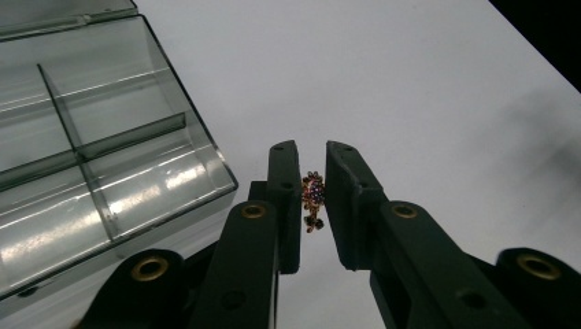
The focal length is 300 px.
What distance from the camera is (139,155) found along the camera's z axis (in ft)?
0.592

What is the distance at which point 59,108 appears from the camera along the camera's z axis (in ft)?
0.553

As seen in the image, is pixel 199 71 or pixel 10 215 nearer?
pixel 10 215

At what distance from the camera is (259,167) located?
0.201 metres

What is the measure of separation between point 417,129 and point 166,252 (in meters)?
0.239

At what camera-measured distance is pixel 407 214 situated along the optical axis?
2.96 inches

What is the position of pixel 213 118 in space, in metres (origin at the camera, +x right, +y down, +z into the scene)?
(-0.054, -0.032, 0.206)

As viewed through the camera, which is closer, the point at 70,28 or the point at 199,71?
the point at 70,28

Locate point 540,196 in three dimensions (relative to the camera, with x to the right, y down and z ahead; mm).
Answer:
(223, 28, 263)

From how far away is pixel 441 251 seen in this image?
61 millimetres

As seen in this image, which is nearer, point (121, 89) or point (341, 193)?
point (341, 193)

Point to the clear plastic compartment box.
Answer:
(103, 158)

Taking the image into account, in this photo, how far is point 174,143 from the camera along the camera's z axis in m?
0.189

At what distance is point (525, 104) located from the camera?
0.315 metres

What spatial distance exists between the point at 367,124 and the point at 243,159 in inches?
4.27

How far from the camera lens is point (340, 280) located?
0.604 ft

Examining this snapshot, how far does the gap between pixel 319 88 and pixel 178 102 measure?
11.5cm

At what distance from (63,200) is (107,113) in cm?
5.9
